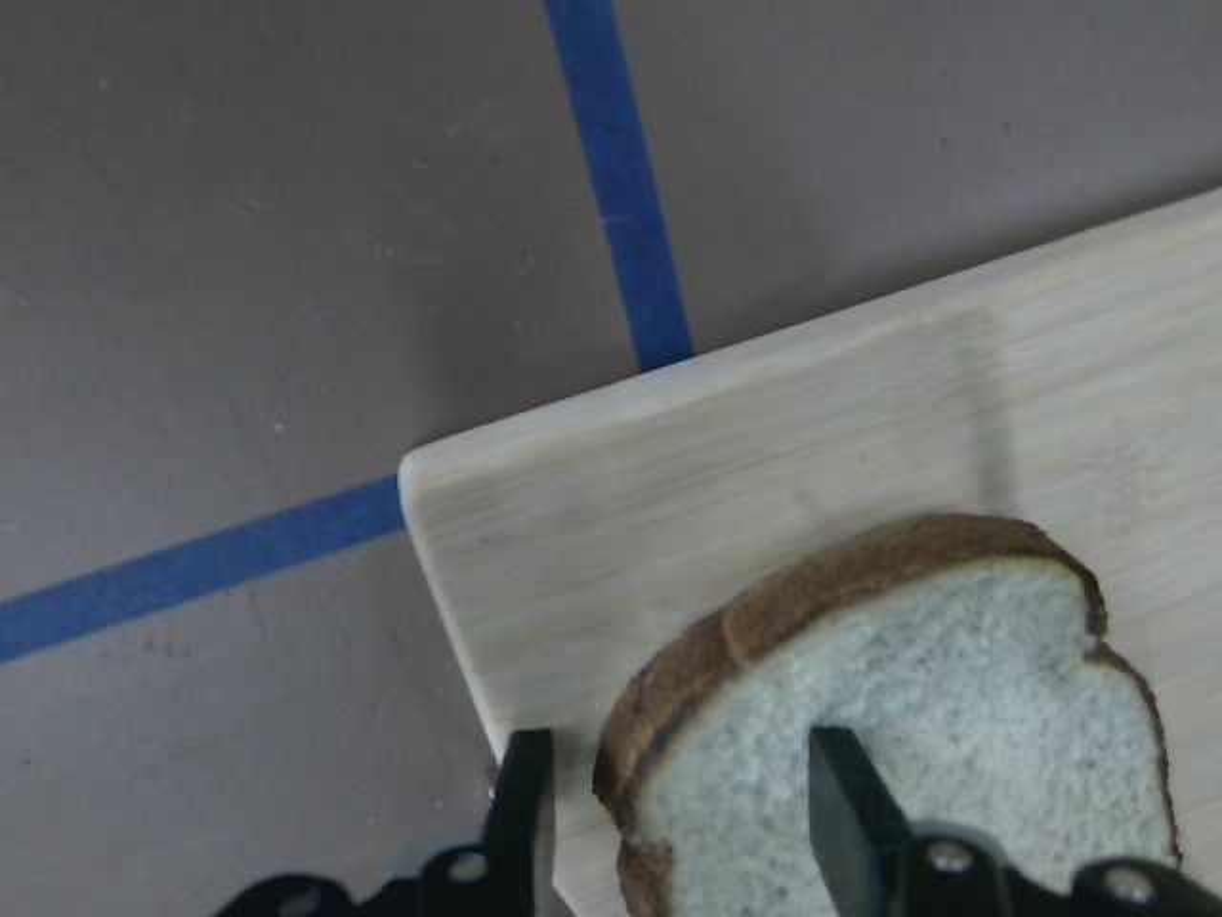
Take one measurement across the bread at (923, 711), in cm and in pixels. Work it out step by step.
Real size ≈ 9.8 cm
Edges: (598, 753), (1145, 683)
Size in pixels = √((1145 - 598)² + (753 - 683)²) = 551 px
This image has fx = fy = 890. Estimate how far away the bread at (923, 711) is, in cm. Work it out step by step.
Depth = focal length × real size / size in pixels = 890 × 9.8 / 551 = 15.8 cm
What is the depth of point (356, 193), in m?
0.133
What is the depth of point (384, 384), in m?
0.142
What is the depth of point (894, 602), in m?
0.142
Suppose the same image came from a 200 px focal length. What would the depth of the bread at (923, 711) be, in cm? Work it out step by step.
Depth = focal length × real size / size in pixels = 200 × 9.8 / 551 = 3.6 cm
